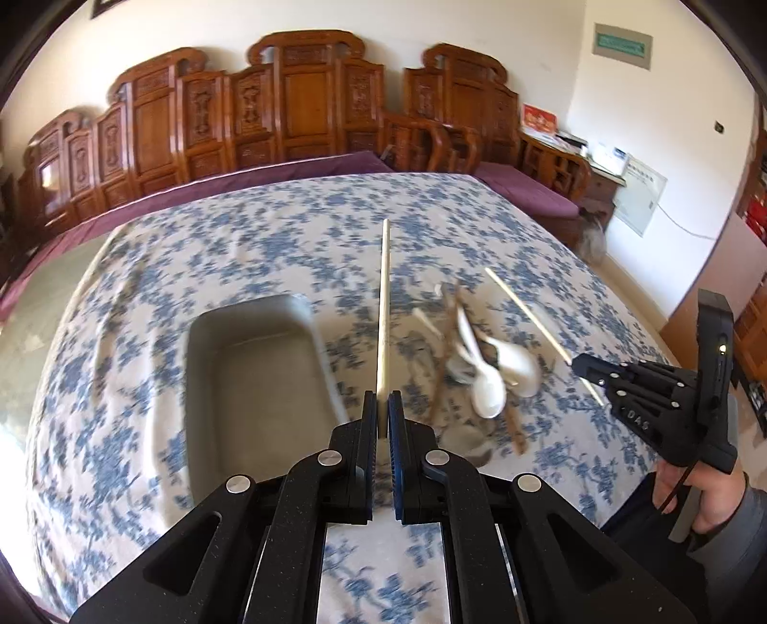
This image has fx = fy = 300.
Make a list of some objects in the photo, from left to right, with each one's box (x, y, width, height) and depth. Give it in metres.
- purple seat cushion: [0, 151, 393, 173]; 1.066 m
- gray plastic tray: [185, 295, 163, 209]; 0.253 m
- carved wooden sofa: [404, 43, 187, 203]; 1.106 m
- white plastic spoon: [457, 305, 49, 114]; 0.255 m
- purple seat cushion: [474, 161, 105, 57]; 0.969 m
- white plastic spoon: [476, 330, 66, 67]; 0.277 m
- wooden cabinet: [576, 167, 49, 63]; 1.233 m

